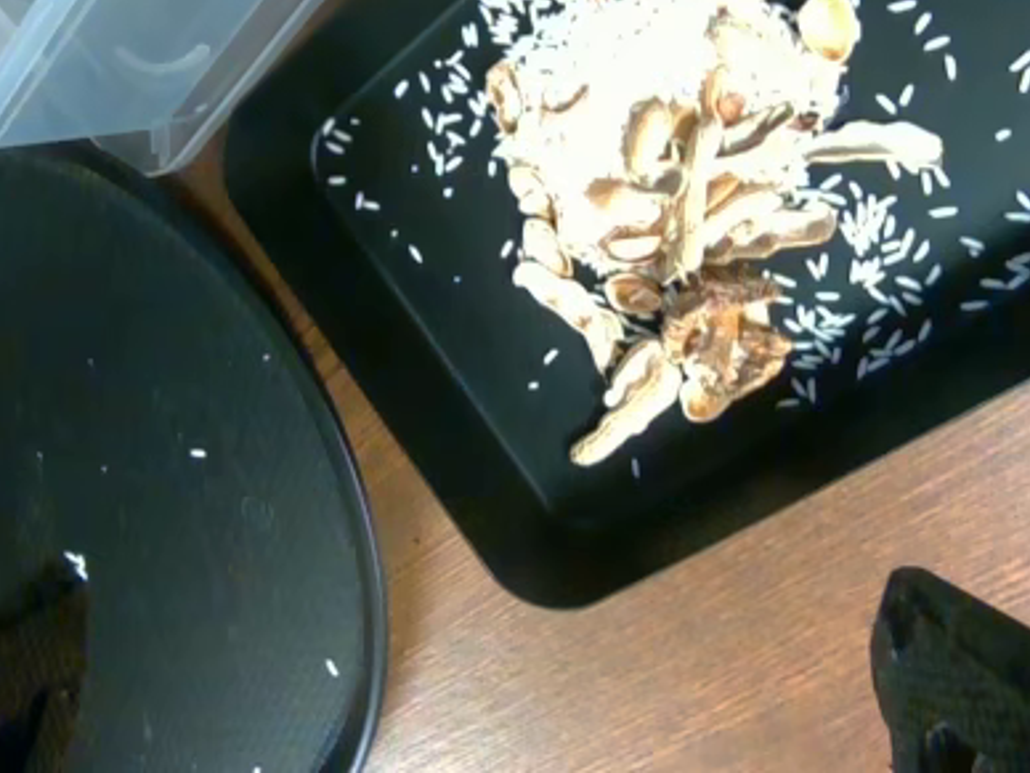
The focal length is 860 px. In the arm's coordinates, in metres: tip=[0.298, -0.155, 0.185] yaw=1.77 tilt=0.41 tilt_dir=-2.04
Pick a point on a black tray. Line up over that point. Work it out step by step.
Black tray: at (439, 333)
Spot straight below the gripper: (664, 321)
Error right in the image ≈ -0.078 m
Error up in the image ≈ -0.015 m
Image right, in the arm's axes = (cos(yaw), sin(yaw)) = (cos(1.77), sin(1.77)) = (-0.198, 0.980)
Image up, in the arm's axes = (-sin(yaw), cos(yaw)) = (-0.980, -0.198)
Move = error right × image right + error up × image up = -0.078 × (-0.198, 0.980) + (-0.015) × (-0.980, -0.198) = (0.030, -0.073) m
Goal = tip + move = (0.298, -0.155) + (0.030, -0.073) = (0.328, -0.228) m
Distance to move = √(0.030² + (-0.073)²) = 0.079 m
Lined up before the move (within 0.02 m)? 0.079 ≥ 0.02, so no
